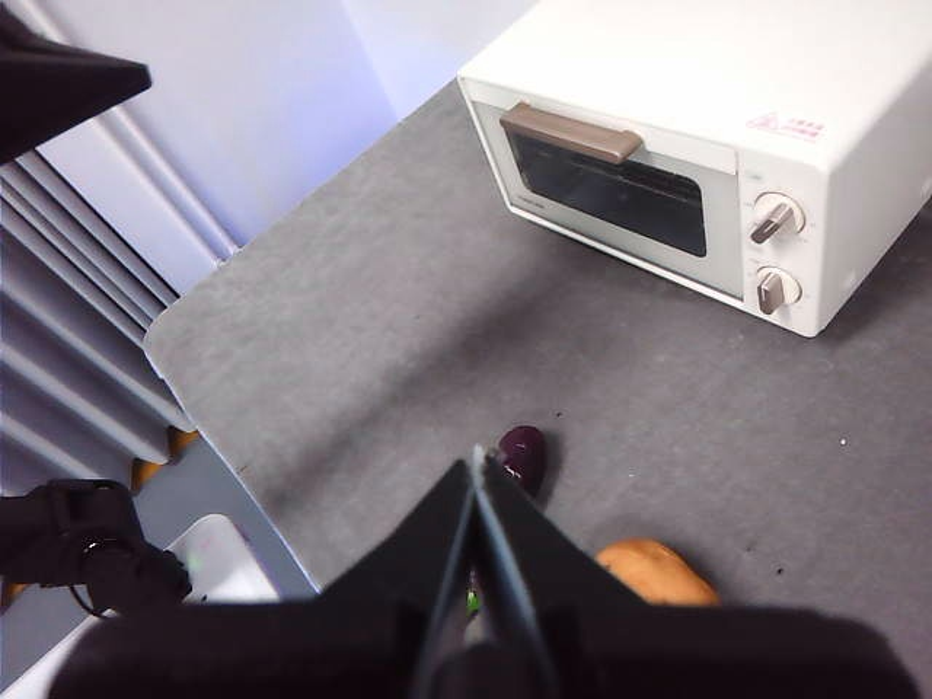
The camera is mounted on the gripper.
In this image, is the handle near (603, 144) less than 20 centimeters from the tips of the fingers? Nope
